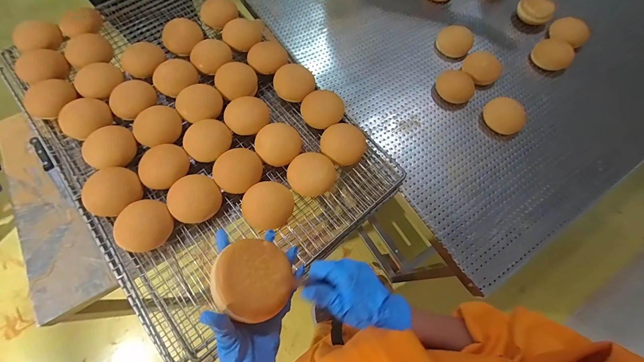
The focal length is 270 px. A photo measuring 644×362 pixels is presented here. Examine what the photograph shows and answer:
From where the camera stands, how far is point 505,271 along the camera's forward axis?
0.55 m

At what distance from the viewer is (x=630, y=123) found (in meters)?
0.84

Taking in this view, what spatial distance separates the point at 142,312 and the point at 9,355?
136.9cm

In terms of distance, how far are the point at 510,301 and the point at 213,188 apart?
1.65 m

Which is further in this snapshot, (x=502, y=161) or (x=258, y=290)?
(x=502, y=161)

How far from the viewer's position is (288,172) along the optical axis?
0.56 meters

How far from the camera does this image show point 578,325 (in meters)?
1.27

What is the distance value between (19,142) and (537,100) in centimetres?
131.9

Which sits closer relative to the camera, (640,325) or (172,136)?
(172,136)

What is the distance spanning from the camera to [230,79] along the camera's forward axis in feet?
2.07

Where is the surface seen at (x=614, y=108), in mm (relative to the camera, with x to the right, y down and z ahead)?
(921, -229, 859)

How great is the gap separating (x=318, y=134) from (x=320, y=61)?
0.27 metres

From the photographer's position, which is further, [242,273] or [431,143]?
[431,143]

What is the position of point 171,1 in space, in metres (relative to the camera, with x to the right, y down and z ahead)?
(-0.434, -0.519, 0.787)

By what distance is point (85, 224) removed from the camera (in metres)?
0.55

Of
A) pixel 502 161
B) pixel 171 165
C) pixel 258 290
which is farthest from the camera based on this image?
pixel 502 161

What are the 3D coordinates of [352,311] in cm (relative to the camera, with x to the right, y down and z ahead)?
(3.6, 15.3, 32.1)

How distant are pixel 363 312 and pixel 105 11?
0.96 metres

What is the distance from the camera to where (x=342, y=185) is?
0.60m

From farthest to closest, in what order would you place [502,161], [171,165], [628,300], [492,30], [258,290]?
[628,300]
[492,30]
[502,161]
[171,165]
[258,290]

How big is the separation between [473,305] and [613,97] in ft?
3.12

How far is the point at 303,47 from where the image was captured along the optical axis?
778 millimetres

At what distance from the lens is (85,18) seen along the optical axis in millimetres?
686
